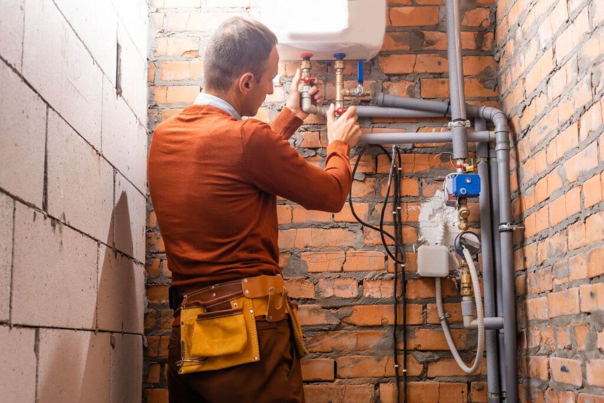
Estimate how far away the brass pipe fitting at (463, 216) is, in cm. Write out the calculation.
Opposite edges: (463, 198), (464, 230)
Physical size ≈ 10.6 cm
Size in the image = √((464 - 463)² + (230 - 198)²) = 32 px
Focal length ≈ 680 px
Depth = focal length · physical size / size in the image = 680 · 10.6 / 32 = 225.2 cm
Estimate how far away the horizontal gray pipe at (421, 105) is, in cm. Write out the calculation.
Opposite edges: (374, 99), (479, 112)
Physical size ≈ 36.6 cm
Size in the image = √((479 - 374)² + (112 - 99)²) = 106 px
Depth = focal length · physical size / size in the image = 680 · 36.6 / 106 = 234.8 cm
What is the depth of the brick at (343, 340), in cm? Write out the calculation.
Opposite edges: (306, 342), (391, 339)
Physical size ≈ 28.6 cm
Size in the image = √((391 - 306)² + (342 - 339)²) = 85 px
Depth = focal length · physical size / size in the image = 680 · 28.6 / 85 = 228.8 cm
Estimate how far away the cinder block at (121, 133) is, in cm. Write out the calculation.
Opposite edges: (105, 88), (143, 192)
Physical size ≈ 32.9 cm
Size in the image = √((143 - 105)² + (192 - 88)²) = 111 px
Depth = focal length · physical size / size in the image = 680 · 32.9 / 111 = 201.5 cm
